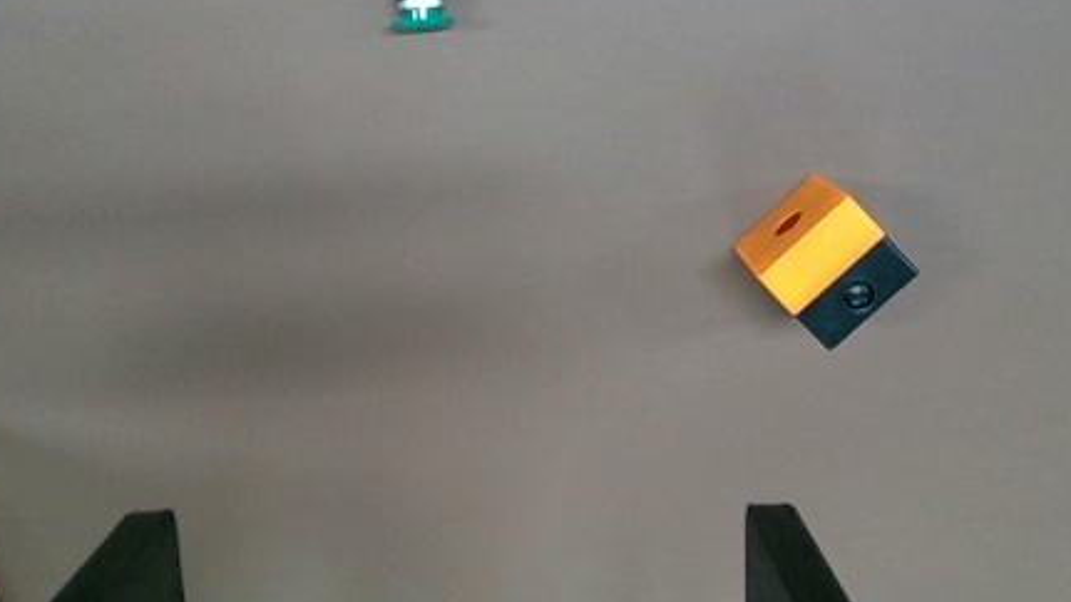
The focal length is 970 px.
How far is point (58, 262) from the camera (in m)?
0.65
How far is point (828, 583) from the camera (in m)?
0.12
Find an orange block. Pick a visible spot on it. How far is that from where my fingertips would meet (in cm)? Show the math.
Where the fingertips would meet: at (464, 523), depth ≈ 16.4 cm
Orange block: at (816, 232), depth ≈ 55.8 cm
Forward = object depth - fingertip depth = 55.8 - 16.4 = 39.4 cm
Right of the fingertips ≈ 17.8 cm
Down from the fingertips ≈ -2.5 cm
Total distance = √(forward² + right² + down²) = √(39.4² + 17.8² + (-2.5)²) = 43.3 cm
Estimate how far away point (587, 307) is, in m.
0.65
